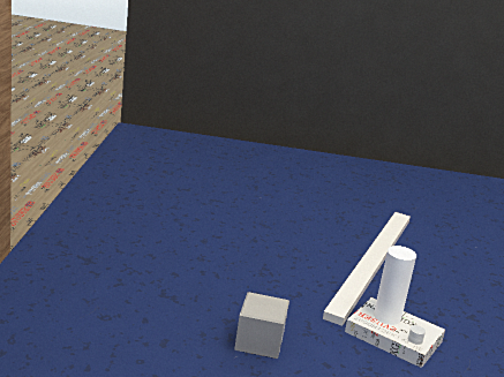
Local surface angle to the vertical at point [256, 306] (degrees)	90 degrees
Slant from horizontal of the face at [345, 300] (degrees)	1 degree
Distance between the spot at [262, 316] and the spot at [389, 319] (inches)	4.7 inches
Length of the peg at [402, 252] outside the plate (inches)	2.5 inches
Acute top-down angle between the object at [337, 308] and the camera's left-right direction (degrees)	65 degrees
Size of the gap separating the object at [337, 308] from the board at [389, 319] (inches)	0.2 inches
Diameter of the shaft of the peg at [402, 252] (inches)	0.9 inches
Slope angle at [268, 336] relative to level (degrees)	90 degrees
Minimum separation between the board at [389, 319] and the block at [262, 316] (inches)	2.2 inches
